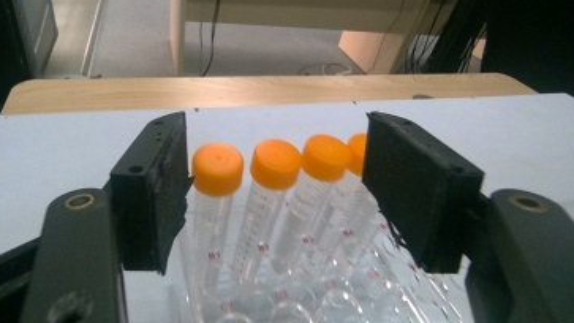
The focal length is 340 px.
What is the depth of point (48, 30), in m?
1.619
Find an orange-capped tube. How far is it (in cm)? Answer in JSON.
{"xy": [277, 159], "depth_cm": 14.2}
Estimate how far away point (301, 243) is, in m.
0.172
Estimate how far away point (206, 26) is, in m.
1.878
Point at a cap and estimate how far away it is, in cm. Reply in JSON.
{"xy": [326, 155], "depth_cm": 14.7}
